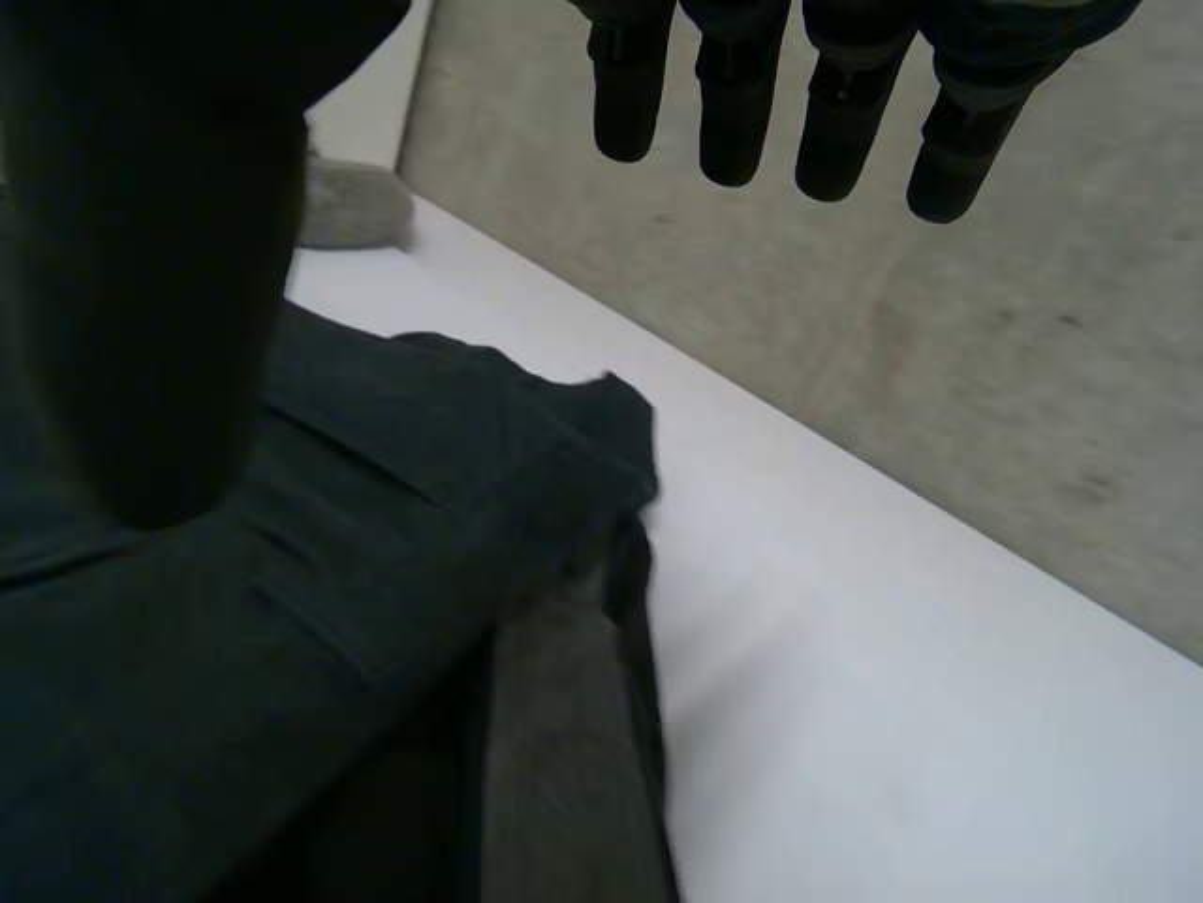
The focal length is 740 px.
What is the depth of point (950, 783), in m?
0.31
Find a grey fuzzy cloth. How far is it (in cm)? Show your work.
Pixel: (358, 202)
Edge pixels: (352, 249), (363, 164)
Span in pixels = √((363 - 352)² + (249 - 164)²) = 86 px
Real span ≈ 7.0 cm
Depth = focal length × real span / span in pixels = 740 × 7.0 / 86 = 60.2 cm
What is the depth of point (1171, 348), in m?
0.49
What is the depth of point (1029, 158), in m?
0.52
